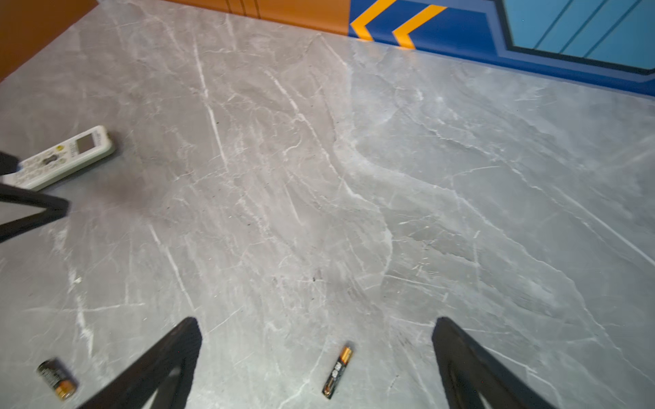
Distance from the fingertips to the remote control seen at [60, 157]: 43 cm.
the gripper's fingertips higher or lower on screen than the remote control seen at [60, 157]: Lower.
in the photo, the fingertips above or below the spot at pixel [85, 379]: Above.
